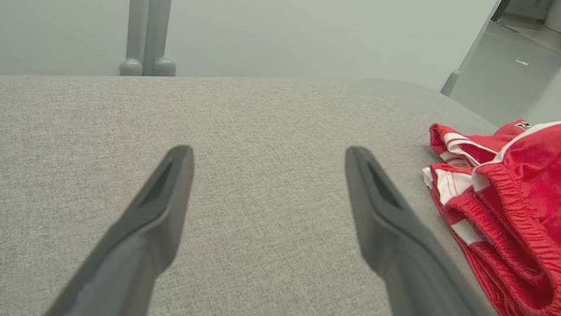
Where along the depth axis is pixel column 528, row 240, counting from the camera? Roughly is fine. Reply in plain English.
That's 10in.
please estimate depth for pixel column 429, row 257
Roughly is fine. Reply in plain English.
Depth: 3in.
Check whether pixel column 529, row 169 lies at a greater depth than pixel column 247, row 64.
nope
